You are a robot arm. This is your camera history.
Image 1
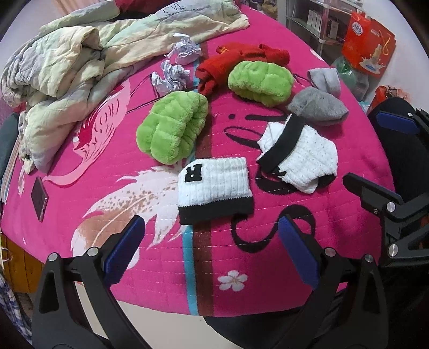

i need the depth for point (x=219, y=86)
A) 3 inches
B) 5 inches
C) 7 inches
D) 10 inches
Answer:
D
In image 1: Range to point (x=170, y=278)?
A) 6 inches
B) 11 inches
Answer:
A
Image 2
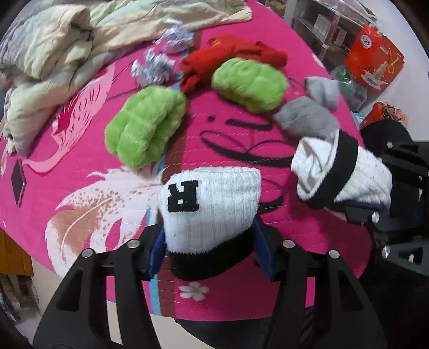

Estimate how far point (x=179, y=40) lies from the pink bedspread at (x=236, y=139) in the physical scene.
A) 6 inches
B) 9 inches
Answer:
B
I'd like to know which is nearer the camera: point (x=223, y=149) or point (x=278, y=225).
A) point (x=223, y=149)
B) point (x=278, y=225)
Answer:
B
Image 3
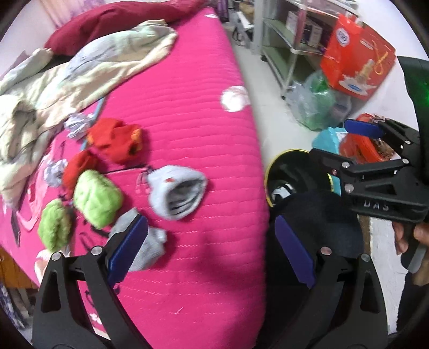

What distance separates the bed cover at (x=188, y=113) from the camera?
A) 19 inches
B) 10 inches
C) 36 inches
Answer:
B
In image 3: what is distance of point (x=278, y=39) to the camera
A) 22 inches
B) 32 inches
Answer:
B
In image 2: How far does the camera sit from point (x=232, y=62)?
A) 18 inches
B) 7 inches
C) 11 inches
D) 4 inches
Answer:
B
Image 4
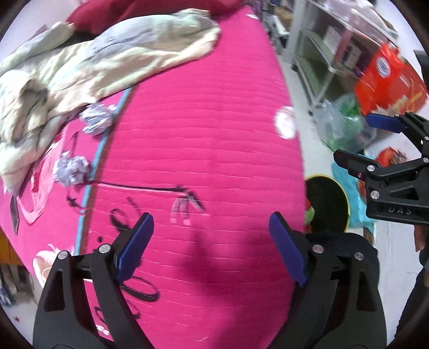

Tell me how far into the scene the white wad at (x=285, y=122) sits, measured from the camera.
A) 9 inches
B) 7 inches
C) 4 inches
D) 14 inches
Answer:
A
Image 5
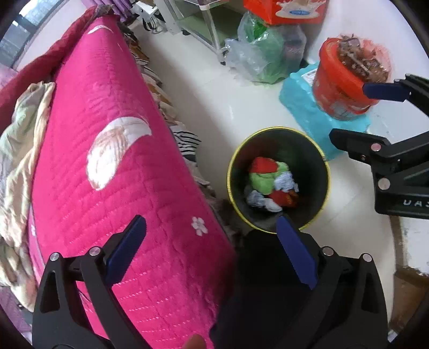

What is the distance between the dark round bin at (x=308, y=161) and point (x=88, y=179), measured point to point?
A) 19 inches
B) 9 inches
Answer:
A
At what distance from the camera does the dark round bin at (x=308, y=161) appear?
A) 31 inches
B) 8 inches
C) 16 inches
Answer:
C
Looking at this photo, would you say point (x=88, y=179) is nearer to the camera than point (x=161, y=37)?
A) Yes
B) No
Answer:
A
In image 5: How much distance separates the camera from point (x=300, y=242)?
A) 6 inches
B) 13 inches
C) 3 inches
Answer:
C
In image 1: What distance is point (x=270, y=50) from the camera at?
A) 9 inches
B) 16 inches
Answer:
A
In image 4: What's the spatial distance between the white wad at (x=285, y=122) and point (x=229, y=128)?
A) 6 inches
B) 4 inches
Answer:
B
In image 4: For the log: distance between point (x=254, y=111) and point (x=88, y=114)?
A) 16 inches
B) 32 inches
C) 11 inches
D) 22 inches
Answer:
C
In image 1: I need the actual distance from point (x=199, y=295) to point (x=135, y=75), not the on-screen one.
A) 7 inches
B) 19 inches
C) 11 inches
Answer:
B
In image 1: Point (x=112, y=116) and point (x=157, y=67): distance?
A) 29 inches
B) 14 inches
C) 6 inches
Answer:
C
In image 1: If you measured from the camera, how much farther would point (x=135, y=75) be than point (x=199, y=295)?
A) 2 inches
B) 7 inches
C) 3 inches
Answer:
B
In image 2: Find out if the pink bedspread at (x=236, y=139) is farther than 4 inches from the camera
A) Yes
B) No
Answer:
A
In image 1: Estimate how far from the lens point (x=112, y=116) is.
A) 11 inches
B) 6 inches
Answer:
A
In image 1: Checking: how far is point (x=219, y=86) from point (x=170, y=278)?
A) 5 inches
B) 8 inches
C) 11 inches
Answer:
C
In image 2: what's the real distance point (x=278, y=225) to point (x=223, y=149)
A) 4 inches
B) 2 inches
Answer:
A
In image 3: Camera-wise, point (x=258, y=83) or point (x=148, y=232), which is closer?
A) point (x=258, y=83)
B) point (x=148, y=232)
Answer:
B
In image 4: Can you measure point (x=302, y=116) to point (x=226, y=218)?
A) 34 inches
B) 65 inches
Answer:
A
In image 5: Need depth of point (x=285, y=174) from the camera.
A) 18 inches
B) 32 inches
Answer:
A
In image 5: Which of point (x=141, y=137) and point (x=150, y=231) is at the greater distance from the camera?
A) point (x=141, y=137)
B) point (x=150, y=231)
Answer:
A
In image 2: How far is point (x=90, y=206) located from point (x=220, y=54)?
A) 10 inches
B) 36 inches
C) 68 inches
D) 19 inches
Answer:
A
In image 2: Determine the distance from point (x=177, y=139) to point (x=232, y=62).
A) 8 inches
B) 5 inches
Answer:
B
